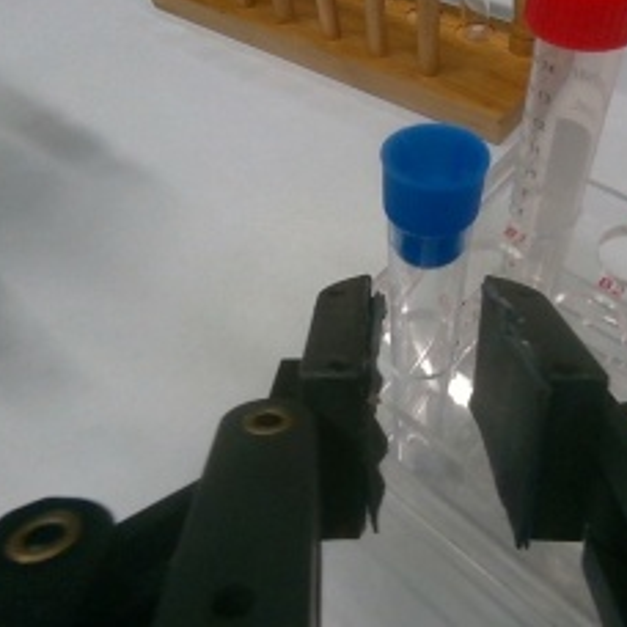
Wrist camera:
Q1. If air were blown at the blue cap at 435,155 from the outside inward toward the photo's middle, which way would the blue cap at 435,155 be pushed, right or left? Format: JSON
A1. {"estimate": "left"}

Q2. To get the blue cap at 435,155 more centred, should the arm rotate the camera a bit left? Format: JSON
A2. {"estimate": "no"}

